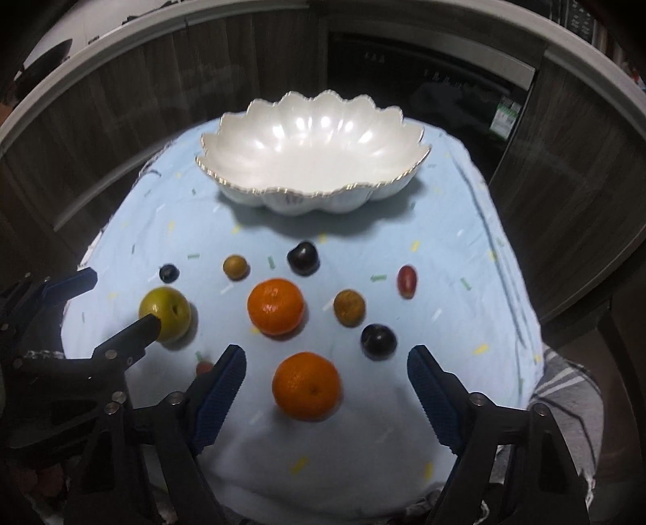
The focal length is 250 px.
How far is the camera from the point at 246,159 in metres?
0.311

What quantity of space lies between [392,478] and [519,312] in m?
0.195

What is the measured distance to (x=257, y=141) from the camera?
0.329 m

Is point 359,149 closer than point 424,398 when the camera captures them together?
No

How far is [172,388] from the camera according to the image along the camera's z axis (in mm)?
164

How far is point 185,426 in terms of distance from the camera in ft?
0.197

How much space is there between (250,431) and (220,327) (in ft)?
0.298

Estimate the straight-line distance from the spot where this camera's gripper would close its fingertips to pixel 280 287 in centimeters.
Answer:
7.1

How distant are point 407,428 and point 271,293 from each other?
0.144 meters

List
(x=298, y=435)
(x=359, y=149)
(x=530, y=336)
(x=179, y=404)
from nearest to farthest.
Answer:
(x=179, y=404) < (x=298, y=435) < (x=530, y=336) < (x=359, y=149)

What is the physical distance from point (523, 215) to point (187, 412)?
1.926 feet

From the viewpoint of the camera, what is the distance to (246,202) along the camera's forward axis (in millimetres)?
228

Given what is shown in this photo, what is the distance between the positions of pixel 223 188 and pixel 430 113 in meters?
0.502

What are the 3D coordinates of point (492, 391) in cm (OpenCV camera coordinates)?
(14.2, 9.6, 16.2)

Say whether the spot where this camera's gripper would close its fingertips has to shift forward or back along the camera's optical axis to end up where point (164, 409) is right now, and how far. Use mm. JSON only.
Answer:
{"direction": "back", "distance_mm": 68}

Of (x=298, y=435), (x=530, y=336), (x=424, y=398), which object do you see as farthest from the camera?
(x=530, y=336)

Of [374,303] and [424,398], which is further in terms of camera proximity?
[374,303]

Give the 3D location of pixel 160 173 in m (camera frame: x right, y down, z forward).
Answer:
(-0.279, -0.176, 0.321)

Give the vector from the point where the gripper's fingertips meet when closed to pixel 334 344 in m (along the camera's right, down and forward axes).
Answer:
(0.005, 0.015, 0.063)

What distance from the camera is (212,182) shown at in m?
0.302

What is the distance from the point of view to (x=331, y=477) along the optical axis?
0.443 ft

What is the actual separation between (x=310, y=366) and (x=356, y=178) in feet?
0.774

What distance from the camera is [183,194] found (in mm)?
292

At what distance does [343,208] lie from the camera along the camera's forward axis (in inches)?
8.83

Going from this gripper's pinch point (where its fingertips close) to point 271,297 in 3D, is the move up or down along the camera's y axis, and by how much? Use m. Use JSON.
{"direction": "up", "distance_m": 0.023}

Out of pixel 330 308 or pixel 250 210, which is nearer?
pixel 330 308

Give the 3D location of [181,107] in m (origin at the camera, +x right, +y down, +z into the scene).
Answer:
(-0.391, -0.459, 0.464)
